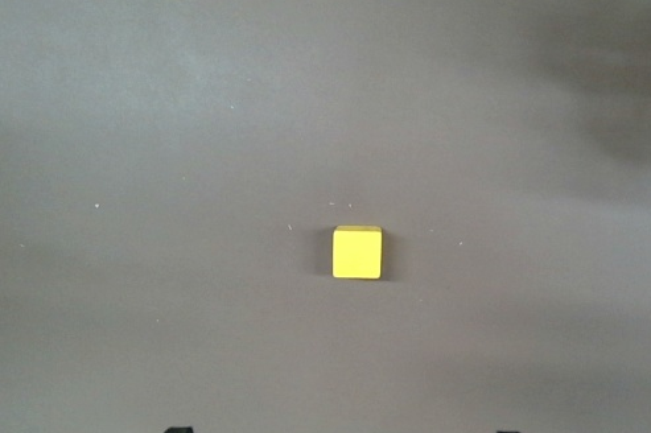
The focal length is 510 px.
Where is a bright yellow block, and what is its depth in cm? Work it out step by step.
Pixel: (358, 243)
Opposite edges: (357, 226), (357, 277)
Apparent span = 277 - 226 = 51 px
Physical span ≈ 5.4 cm
Depth = focal length × physical span / apparent span = 510 × 5.4 / 51 = 54.0 cm
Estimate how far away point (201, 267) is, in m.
0.59
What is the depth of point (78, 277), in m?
0.59
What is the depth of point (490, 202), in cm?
56.9
